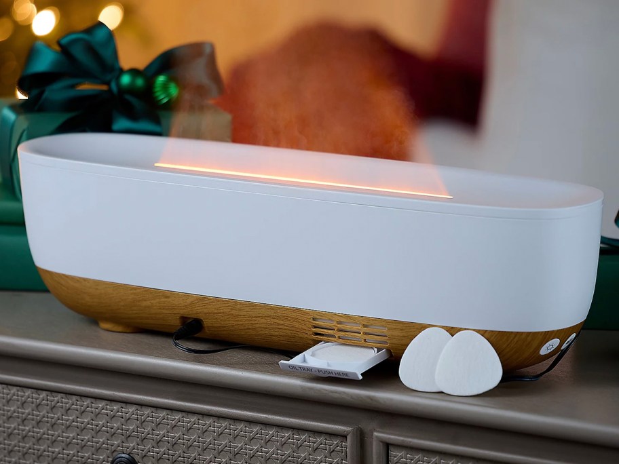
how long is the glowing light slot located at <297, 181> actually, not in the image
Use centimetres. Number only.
17.8
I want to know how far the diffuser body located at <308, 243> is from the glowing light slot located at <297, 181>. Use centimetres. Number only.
8.8
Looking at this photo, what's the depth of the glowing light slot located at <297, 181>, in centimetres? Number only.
67.1
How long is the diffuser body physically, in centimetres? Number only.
29.9
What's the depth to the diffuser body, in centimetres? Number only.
59.1
